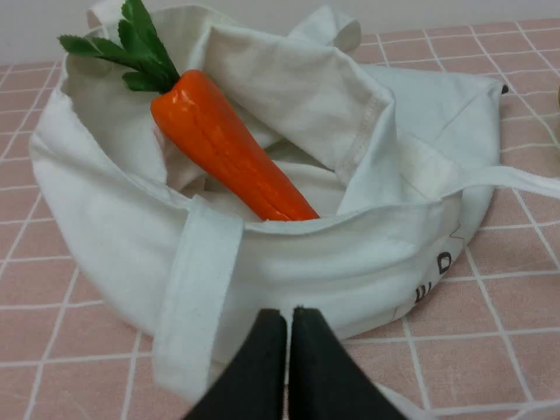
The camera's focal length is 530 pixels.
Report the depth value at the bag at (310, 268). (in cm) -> around 24.8 cm
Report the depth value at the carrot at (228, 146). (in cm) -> around 28.1 cm
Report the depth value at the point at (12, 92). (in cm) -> around 50.7 cm
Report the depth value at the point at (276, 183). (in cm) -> around 29.3 cm
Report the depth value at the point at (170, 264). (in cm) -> around 23.4 cm
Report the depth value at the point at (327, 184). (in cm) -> around 35.1 cm
